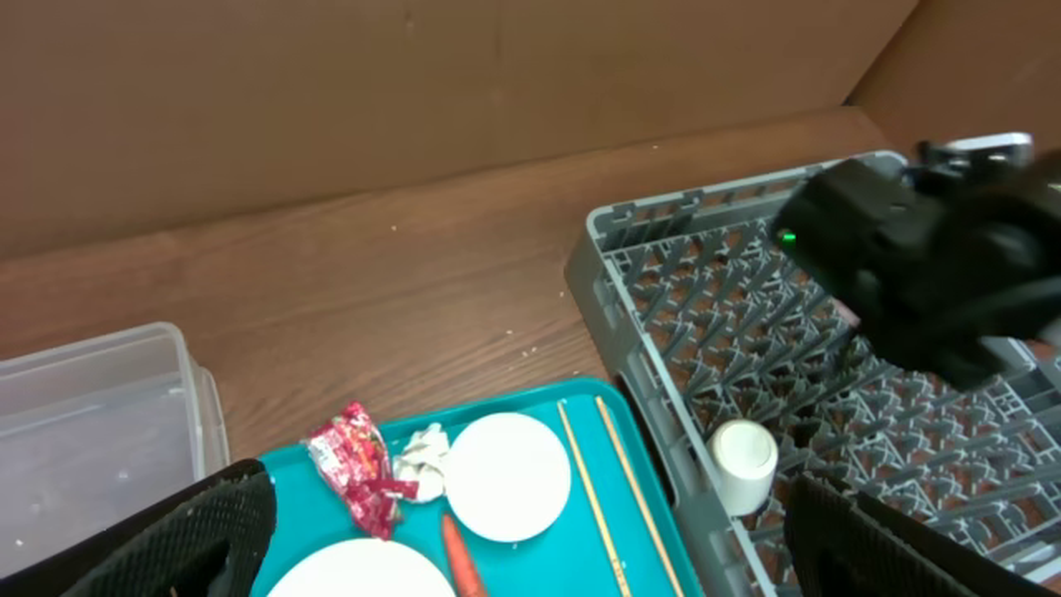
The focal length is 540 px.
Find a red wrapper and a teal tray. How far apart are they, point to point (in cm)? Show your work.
Red wrapper: pixel (348, 448), depth ~ 52.7 cm
Teal tray: pixel (554, 564), depth ~ 52.0 cm
Difference across the image ~ 23.0 cm
Depth difference = 52.7 - 52.0 = 0.7 cm
Distance = sqrt(difference across the image**2 + depth difference**2) = sqrt(23.0**2 + 0.7**2) = 23.0 cm
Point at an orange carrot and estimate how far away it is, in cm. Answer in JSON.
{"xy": [461, 566], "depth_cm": 49.7}
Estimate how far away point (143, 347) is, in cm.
49.3
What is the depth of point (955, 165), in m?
0.345
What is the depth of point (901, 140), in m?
0.904
